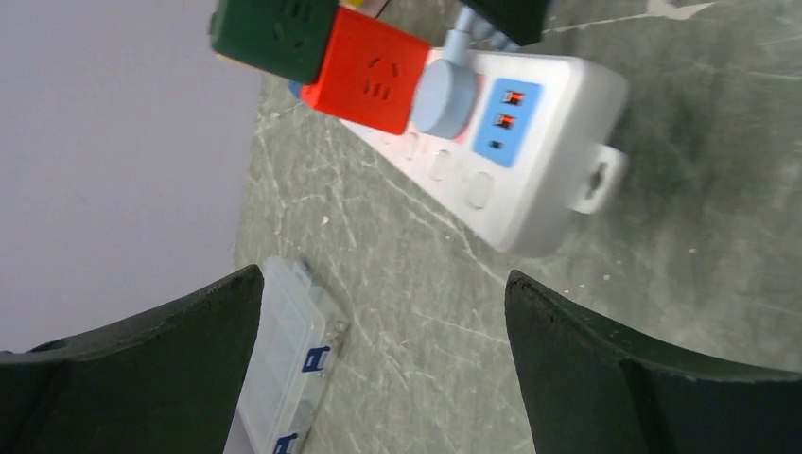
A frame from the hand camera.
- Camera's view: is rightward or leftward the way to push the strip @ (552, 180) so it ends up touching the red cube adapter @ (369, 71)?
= leftward
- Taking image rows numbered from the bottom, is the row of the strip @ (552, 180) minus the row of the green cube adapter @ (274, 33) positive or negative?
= negative
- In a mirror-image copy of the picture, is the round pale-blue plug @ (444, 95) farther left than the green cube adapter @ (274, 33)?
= yes
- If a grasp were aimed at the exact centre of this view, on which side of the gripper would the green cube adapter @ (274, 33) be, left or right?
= left
